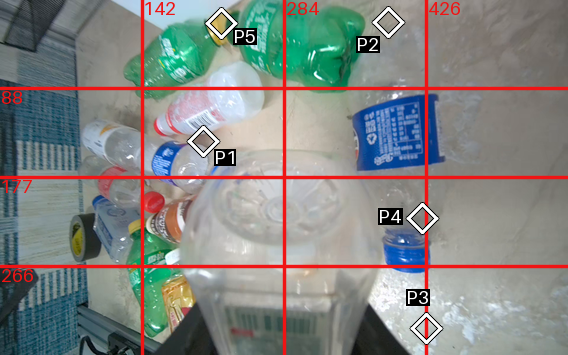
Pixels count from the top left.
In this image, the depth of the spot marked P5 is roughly twenty-two centimetres.
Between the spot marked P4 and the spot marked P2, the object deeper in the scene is the spot marked P2.
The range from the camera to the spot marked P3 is seventeen centimetres.
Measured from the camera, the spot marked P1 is thirty centimetres away.
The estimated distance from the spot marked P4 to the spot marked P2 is sixteen centimetres.
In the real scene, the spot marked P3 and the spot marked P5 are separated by thirty-four centimetres, point to point.
